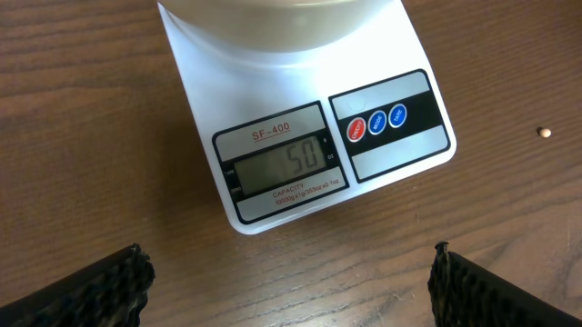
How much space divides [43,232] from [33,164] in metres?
0.04

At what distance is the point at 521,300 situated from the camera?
0.211 feet

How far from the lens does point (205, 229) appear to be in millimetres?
178

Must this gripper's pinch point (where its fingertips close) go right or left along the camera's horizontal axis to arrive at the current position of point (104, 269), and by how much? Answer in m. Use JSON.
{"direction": "left", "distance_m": 0.048}

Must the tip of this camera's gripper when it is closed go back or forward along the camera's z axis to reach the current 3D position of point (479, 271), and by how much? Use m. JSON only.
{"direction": "back", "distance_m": 0.017}

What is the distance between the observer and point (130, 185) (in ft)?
0.59

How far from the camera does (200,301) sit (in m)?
0.17

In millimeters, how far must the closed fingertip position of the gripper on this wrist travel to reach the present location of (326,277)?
95

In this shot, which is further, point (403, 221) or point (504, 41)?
point (504, 41)

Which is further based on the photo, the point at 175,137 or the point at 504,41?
the point at 504,41

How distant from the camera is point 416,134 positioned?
183 mm

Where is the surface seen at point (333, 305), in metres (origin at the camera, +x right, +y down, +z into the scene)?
(0.024, 0.086, 0.178)

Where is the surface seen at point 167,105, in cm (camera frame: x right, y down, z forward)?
(-8.1, -3.7, 18.9)

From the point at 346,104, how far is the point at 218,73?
77 mm

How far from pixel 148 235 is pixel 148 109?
7.9cm

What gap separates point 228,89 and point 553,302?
24.7cm

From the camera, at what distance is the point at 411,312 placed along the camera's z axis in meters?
0.18

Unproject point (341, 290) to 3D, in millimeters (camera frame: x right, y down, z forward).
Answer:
(29, 77, 180)

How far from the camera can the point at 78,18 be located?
0.19 metres

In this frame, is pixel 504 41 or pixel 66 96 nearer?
pixel 66 96

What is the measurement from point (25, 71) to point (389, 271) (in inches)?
10.33

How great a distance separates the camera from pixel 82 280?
69mm

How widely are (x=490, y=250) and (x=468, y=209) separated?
1.17 inches

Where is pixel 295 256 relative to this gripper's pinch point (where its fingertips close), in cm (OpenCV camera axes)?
(0.2, 2.3, 8.5)

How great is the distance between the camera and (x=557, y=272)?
194 mm
